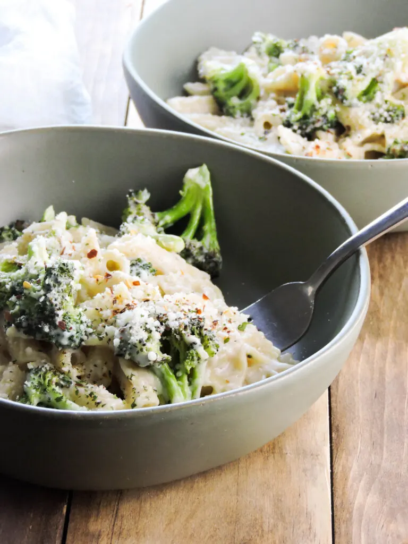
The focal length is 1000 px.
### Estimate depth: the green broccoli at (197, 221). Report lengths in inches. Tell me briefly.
17.4 inches.

